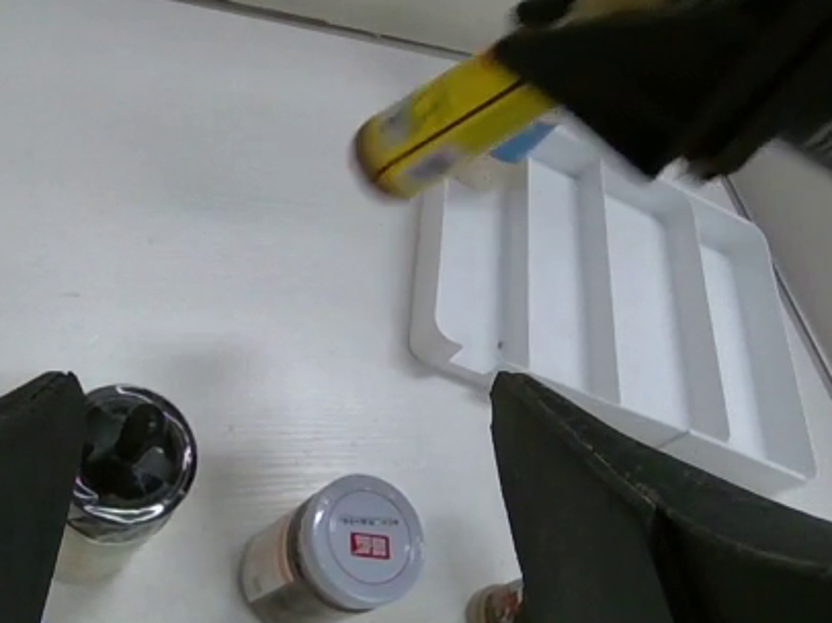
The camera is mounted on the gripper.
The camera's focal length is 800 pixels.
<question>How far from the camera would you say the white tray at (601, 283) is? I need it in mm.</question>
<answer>Depth: 664 millimetres.</answer>
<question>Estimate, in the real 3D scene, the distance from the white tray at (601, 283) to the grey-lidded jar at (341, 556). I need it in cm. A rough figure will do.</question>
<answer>Just about 40 centimetres.</answer>
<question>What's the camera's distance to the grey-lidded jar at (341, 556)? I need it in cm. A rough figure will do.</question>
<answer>The depth is 36 centimetres.</answer>
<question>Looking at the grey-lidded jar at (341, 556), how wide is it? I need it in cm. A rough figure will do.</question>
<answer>My estimate is 5 centimetres.</answer>
